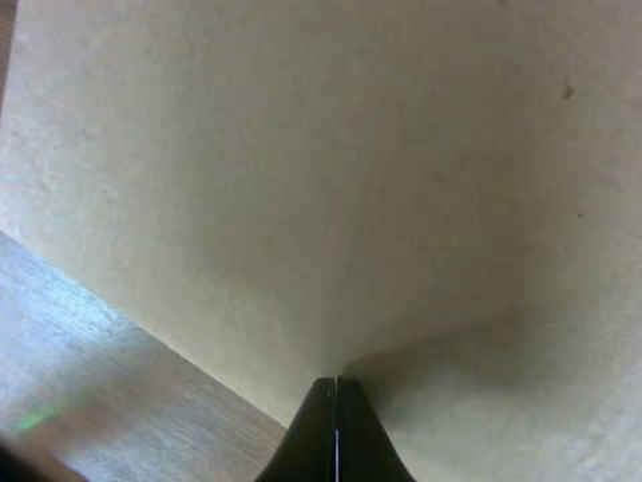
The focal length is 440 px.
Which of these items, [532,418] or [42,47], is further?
[42,47]

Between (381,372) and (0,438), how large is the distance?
1.238ft

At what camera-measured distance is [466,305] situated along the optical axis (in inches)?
3.11

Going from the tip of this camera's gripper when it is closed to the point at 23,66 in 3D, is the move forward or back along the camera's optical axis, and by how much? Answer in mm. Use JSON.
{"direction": "forward", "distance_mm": 20}

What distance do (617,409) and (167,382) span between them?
0.798 feet

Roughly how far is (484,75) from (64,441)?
35.8cm

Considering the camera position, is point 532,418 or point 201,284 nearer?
point 532,418

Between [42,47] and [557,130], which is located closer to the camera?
[557,130]

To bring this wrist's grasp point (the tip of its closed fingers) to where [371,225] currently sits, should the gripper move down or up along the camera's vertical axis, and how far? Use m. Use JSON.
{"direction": "up", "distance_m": 0.037}

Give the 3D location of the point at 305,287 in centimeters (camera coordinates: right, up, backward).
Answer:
(-0.3, -1.0, -9.1)

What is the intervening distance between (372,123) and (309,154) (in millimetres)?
14

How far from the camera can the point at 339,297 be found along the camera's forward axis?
89 mm

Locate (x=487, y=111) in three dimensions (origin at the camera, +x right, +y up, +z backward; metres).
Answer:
(0.028, 0.022, -0.071)

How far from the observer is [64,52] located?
10.8 centimetres

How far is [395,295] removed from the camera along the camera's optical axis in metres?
0.084

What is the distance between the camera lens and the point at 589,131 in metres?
0.066

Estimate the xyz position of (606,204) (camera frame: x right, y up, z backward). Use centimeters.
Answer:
(4.6, 0.6, -6.7)

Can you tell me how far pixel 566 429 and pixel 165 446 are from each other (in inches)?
10.23

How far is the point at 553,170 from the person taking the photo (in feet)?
0.227

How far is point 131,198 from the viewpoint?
106 millimetres

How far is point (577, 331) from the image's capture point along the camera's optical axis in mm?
73

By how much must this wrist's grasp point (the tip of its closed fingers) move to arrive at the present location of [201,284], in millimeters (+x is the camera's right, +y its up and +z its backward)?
(-31, 24, -7)

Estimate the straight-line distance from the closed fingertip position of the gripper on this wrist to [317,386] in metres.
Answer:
0.011

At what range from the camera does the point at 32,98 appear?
4.53 inches

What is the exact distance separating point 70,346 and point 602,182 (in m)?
0.315
